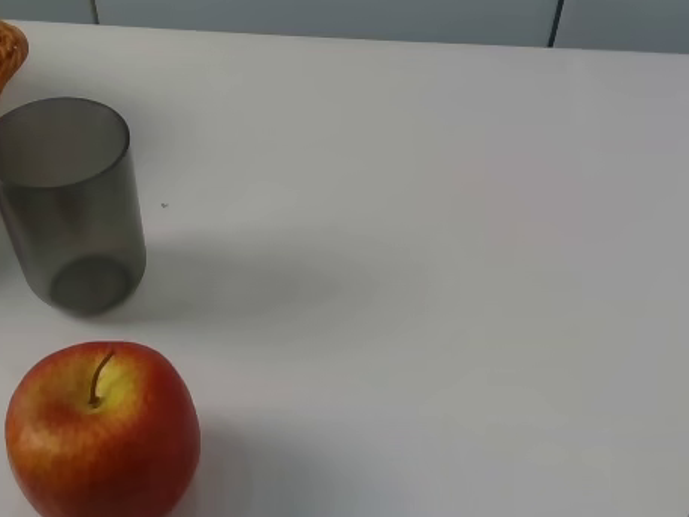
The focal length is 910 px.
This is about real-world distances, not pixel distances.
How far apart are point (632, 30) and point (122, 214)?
1.559ft

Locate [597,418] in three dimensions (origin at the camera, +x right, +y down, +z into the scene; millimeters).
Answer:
(122, 78, 448)

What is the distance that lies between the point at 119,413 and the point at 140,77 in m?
0.335

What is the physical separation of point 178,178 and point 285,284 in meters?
0.111

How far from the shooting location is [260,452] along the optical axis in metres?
0.426

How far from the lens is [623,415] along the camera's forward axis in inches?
17.73

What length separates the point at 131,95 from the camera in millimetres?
615

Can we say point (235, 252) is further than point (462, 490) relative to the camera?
Yes

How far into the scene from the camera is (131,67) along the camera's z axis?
63.6cm

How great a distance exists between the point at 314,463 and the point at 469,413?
82 millimetres

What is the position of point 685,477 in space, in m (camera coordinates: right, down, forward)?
(0.156, 0.101, 0.428)

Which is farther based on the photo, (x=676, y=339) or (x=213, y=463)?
(x=676, y=339)

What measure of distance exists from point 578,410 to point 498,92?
0.258 meters

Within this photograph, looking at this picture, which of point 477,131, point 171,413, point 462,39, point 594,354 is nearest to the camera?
point 171,413

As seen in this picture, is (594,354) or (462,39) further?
(462,39)

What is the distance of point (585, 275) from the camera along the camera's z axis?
515mm

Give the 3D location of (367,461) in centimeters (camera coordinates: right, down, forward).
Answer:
(1.1, 9.6, 42.5)

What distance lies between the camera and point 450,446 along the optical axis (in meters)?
0.433

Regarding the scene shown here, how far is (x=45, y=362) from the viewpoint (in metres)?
0.377

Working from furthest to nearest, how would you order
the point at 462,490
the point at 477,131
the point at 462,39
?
the point at 462,39, the point at 477,131, the point at 462,490

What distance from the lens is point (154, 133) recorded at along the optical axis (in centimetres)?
58.8

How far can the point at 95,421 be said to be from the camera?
352 millimetres

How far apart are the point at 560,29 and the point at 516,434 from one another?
1.363ft
